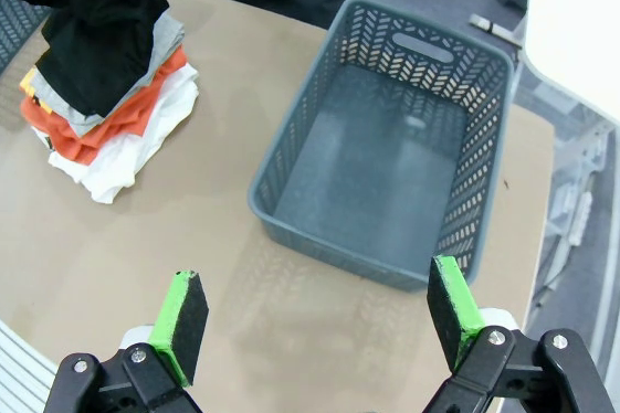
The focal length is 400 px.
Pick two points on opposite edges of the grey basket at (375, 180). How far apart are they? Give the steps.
Physical size: about 22.1 cm
Edges: (290, 109), (494, 187)
Size in the image = sqrt((494 - 290)^2 + (187 - 109)^2) = 218 px
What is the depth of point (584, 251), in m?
1.442
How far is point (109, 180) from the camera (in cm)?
42.7
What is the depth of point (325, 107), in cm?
53.7
